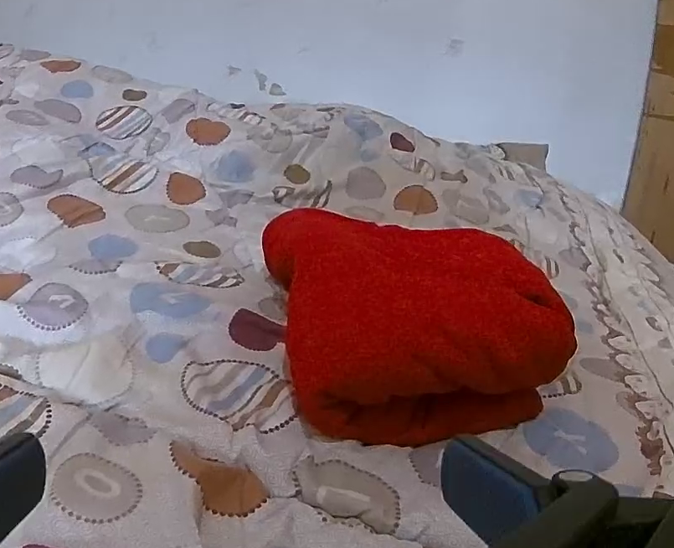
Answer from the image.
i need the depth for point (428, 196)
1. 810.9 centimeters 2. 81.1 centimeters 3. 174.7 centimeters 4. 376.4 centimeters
2

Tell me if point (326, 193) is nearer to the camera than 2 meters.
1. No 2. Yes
2

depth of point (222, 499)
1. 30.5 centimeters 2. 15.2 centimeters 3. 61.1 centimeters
1

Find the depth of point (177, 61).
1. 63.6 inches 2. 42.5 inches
1

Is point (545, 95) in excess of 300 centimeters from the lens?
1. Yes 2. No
2

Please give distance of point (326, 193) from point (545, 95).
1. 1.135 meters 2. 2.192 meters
1

